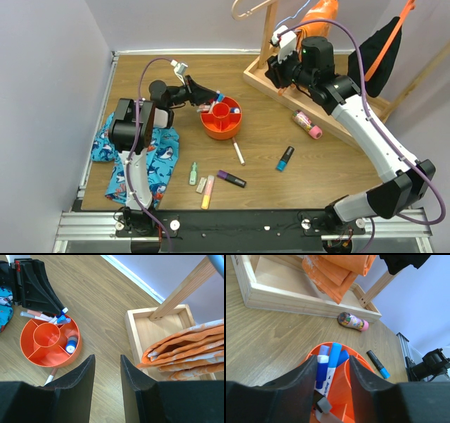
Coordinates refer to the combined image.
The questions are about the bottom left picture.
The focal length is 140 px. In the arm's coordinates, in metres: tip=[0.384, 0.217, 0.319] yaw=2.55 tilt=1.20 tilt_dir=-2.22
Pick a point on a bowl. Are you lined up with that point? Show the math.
Bowl: pixel (76, 352)
Going straight down, the gripper lands at: (96, 376)
Gap right in the picture ≈ -0.058 m
Gap up in the picture ≈ 0.056 m
Picture right, in the arm's axes = (cos(yaw), sin(yaw)) = (cos(2.55), sin(2.55)) = (-0.830, 0.558)
Picture up, in the arm's axes = (-sin(yaw), cos(yaw)) = (-0.558, -0.830)
Move = gap right · picture right + gap up · picture up = -0.058 · (-0.830, 0.558) + 0.056 · (-0.558, -0.830) = (0.017, -0.079) m
Goal = tip + move = (0.384, 0.217) + (0.017, -0.079) = (0.401, 0.138) m
Length of the move = √(0.017² + (-0.079)²) = 0.081 m
Lined up (within 0.02 m)? 0.081 ≥ 0.02, so no
